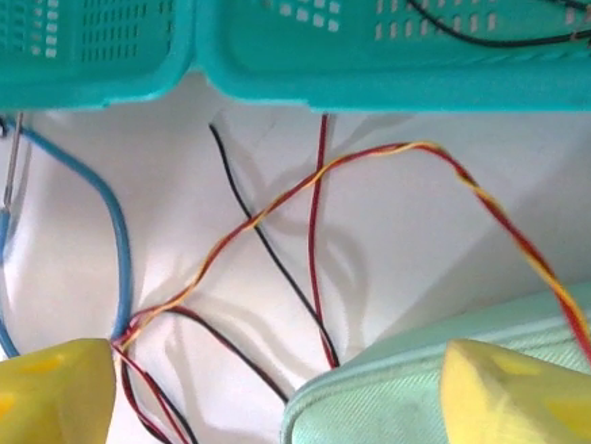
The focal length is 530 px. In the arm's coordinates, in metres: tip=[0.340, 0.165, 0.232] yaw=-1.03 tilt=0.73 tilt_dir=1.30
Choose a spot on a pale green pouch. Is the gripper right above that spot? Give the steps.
Pale green pouch: at (364, 436)
Spot straight below the gripper: (491, 253)
Error right in the image ≈ -0.036 m
Error up in the image ≈ -0.072 m
Image right, in the arm's axes = (cos(yaw), sin(yaw)) = (cos(-1.03), sin(-1.03)) = (0.515, -0.857)
Image up, in the arm's axes = (-sin(yaw), cos(yaw)) = (0.857, 0.515)
Move = error right × image right + error up × image up = -0.036 × (0.515, -0.857) + (-0.072) × (0.857, 0.515) = (-0.080, -0.006) m
New position = tip + move = (0.340, 0.165) + (-0.080, -0.006) = (0.260, 0.159) m
Length of the move = √((-0.080)² + (-0.006)²) = 0.080 m
Lined up (within 0.02 m)? 0.080 ≥ 0.02, so no
